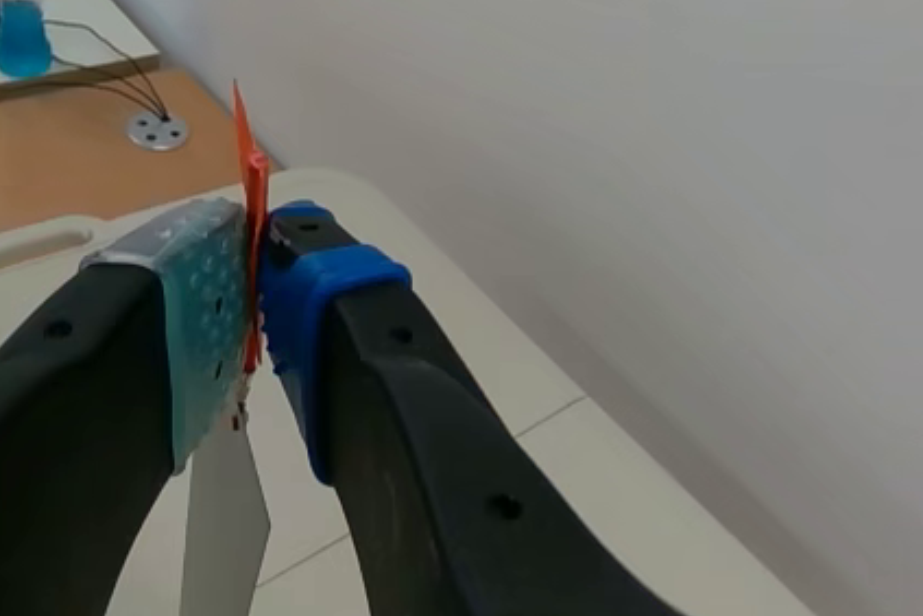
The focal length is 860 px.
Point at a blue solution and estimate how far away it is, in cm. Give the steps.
Location: (22, 40)
Edge pixels: (24, 1), (24, 77)
Size in the image = 77 − 1 = 76 px
Actual size ≈ 9.2 cm
Distance from the camera = focal length × actual size ÷ size in the image = 860 × 9.2 ÷ 76 = 104.1 cm
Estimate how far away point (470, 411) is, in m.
0.076
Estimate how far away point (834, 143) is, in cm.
52.3
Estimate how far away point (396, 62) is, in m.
0.818
